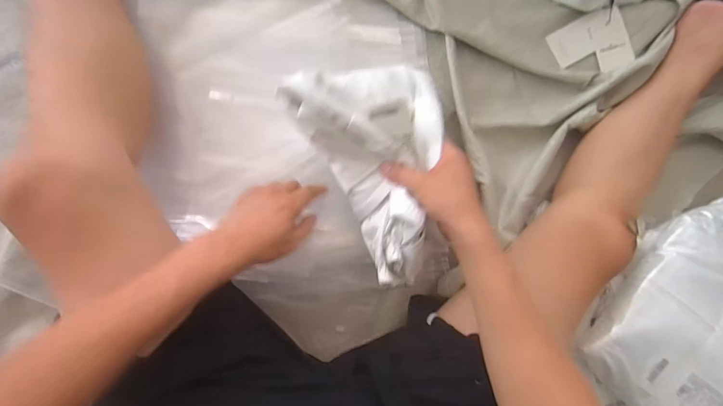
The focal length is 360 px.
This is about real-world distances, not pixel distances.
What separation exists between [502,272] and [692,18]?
24.07 inches

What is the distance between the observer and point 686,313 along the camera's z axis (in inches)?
19.90

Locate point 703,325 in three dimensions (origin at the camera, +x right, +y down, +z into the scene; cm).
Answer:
(47.1, 16.9, 49.9)

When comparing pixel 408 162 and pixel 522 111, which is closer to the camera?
pixel 408 162

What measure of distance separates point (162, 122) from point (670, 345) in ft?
2.61

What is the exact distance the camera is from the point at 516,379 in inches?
15.01

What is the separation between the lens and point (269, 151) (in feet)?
1.82

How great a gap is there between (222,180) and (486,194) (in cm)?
39.3

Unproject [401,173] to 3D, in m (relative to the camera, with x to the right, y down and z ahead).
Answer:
(0.052, -0.039, 0.472)

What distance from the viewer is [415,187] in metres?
0.46

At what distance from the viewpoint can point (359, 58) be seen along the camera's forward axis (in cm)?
57.8

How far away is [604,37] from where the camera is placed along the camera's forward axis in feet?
2.08

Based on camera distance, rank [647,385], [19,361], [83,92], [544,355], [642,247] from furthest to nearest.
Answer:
[642,247]
[647,385]
[83,92]
[544,355]
[19,361]

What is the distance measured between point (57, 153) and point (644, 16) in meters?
0.91

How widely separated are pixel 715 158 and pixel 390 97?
61.5 centimetres

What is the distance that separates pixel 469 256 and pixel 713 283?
39.7 centimetres

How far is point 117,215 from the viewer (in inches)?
15.13

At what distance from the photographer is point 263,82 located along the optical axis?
0.55 m

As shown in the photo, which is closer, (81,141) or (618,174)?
(81,141)

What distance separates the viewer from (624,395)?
20.34 inches

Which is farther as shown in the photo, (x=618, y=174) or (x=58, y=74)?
(x=618, y=174)

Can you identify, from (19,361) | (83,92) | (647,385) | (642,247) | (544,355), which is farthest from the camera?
(642,247)

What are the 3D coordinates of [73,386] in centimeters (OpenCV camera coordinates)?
(-22.4, 14.2, 28.1)
